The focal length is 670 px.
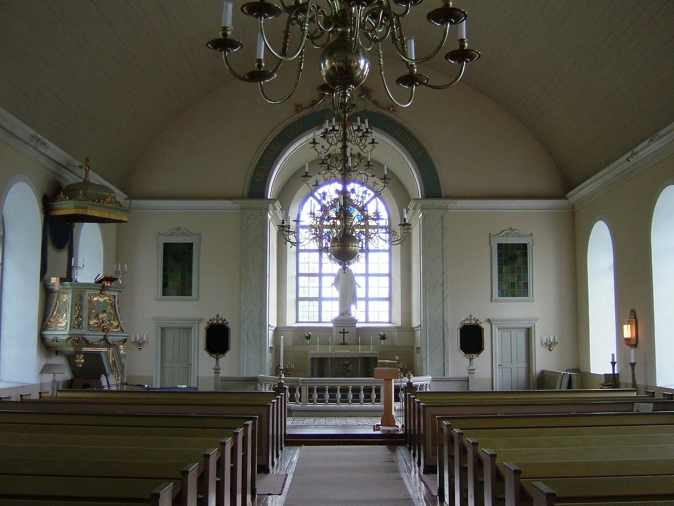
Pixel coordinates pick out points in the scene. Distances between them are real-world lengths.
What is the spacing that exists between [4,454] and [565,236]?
1225cm

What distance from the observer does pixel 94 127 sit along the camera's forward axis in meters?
11.9

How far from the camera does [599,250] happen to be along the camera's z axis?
1324 cm

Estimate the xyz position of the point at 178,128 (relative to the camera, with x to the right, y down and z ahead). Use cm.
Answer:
(-342, -269, 1448)

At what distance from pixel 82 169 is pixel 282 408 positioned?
6.54 metres

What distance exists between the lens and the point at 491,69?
43.9 ft

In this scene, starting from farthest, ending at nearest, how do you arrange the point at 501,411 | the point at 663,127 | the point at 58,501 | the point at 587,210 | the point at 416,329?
the point at 416,329 > the point at 587,210 > the point at 663,127 > the point at 501,411 > the point at 58,501

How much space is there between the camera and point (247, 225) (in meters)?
14.2

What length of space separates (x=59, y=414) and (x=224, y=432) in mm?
1420

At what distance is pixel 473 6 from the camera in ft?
37.2

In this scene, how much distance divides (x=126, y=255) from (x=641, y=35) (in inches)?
409

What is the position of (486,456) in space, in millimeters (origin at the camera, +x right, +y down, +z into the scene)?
(890, 1214, 4000)

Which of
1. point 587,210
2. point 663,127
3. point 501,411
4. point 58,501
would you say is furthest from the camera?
point 587,210

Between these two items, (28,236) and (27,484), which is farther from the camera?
(28,236)

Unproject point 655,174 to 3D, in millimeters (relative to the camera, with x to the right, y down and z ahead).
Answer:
(4962, -1230, 10469)

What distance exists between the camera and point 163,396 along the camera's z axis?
27.1 feet

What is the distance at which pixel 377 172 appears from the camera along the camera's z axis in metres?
18.2

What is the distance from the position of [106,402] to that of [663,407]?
5.70 m

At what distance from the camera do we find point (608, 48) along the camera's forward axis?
994 centimetres

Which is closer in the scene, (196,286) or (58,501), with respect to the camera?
(58,501)

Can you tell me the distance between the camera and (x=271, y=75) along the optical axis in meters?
4.84

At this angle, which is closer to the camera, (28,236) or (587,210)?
(28,236)

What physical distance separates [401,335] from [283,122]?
6.25 meters
